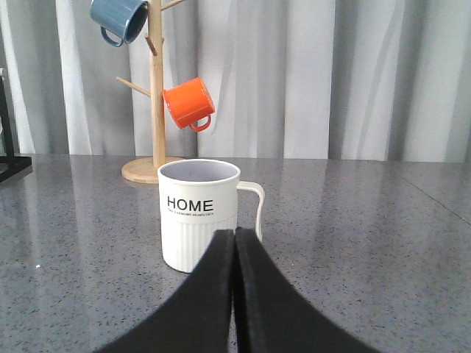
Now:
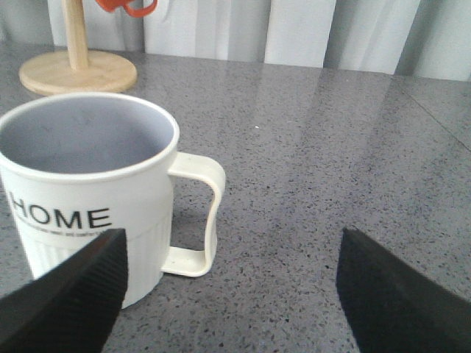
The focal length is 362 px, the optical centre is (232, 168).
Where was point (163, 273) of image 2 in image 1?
hidden
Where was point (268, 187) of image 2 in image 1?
[291, 222]
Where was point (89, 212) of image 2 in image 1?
[204, 202]
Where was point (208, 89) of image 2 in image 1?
[245, 174]
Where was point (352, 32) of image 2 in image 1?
[346, 133]
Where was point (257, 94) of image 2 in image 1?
[280, 176]
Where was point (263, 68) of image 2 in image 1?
[283, 161]
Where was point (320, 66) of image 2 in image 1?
[326, 158]
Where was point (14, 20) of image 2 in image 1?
[110, 142]
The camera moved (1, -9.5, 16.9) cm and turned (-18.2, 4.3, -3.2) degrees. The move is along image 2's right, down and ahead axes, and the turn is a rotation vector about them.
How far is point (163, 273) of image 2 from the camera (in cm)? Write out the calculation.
Match in image 1: hidden, so can't triangulate
Estimated depth ≈ 22.8 cm
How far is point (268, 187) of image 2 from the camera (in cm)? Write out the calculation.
Match in image 1: (291, 222)
Lens distortion: small
Without the rotation = (291, 222) rotated by (18.2, -4.3, 3.2) degrees = (263, 109)
Shift in y = 109 - 187 = -78 px
Pixels from centre = 109 - 168 = -59 px
Depth = (focal length · move down - pixels from centre · move ahead) / shift = (362 · (-9.5) - (-59) · 16.9) / (-78) = (-3439 - (-997.1)) / (-78) = -2441.9 / (-78) = 31.3 cm
